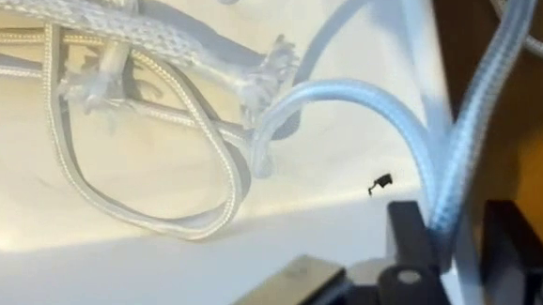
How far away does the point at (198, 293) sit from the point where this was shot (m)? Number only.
0.311
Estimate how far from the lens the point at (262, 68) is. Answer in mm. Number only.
309
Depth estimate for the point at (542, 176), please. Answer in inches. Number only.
12.2
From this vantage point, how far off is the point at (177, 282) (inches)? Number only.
12.7
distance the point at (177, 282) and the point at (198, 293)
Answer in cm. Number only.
1.5
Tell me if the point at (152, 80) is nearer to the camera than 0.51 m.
yep
